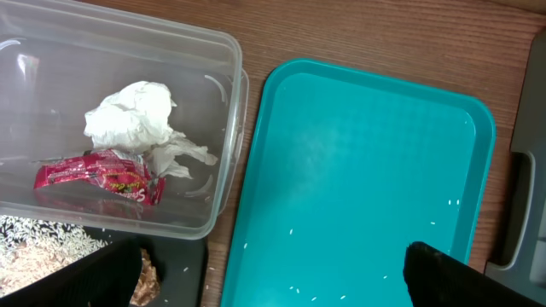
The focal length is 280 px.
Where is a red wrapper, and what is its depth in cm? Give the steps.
Location: (113, 170)
Endpoints: (47, 164), (164, 181)
Apparent span = √((164 - 47)² + (181 - 164)²) = 118 px
Real span ≈ 12.2 cm
Depth = focal length · real span / apparent span = 280 · 12.2 / 118 = 28.9 cm
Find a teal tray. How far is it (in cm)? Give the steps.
Location: (374, 143)
Endpoints: (244, 178), (474, 227)
Apparent span = √((474 - 244)² + (227 - 178)²) = 235 px
Real span ≈ 30.4 cm
Depth = focal length · real span / apparent span = 280 · 30.4 / 235 = 36.2 cm
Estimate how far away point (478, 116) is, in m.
0.36
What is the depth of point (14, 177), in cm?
32.4
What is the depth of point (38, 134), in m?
0.33
